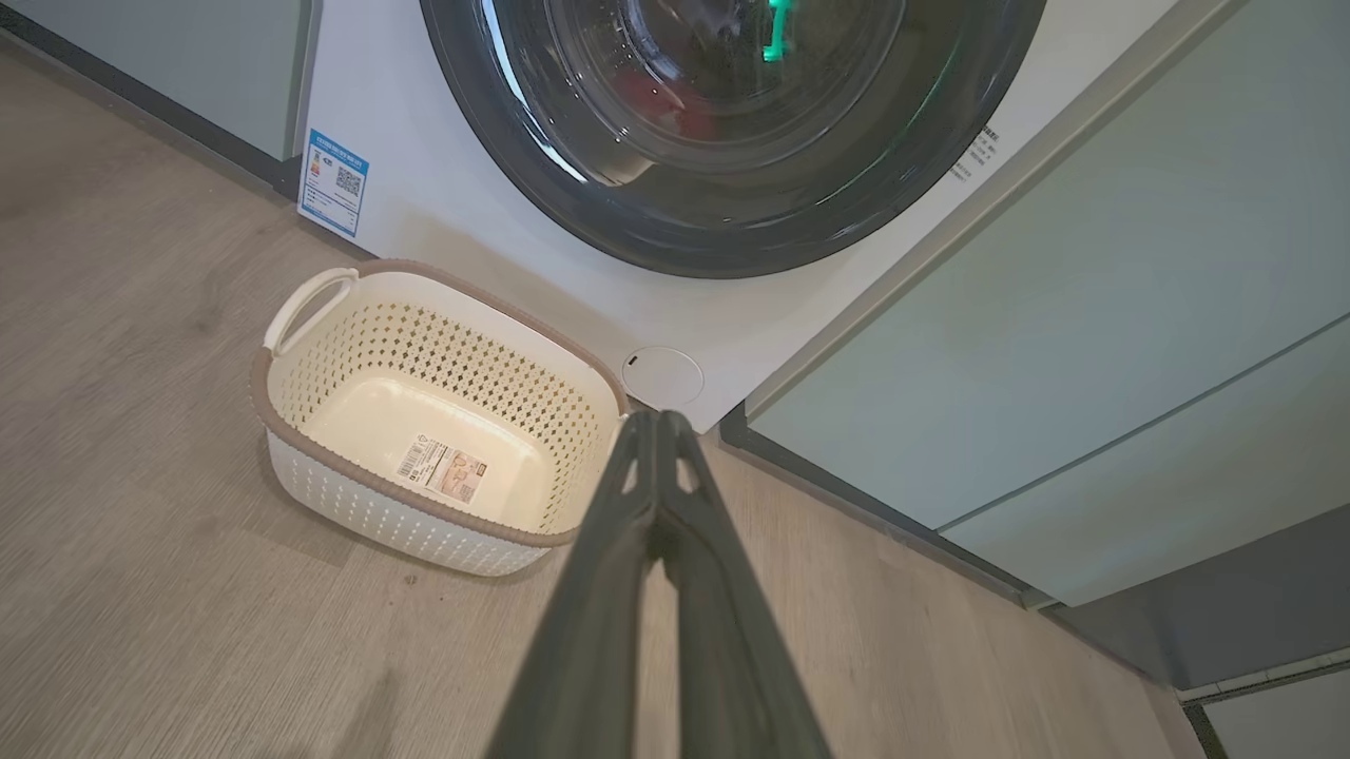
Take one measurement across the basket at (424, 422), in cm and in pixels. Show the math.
Real size ≈ 25.2 cm
Opposite edges: (375, 541), (480, 291)
Size in the image = √((480 − 375)² + (541 − 291)²) = 271 px
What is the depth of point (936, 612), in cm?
87.2
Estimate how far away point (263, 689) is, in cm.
36.7
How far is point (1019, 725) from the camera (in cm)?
81.2
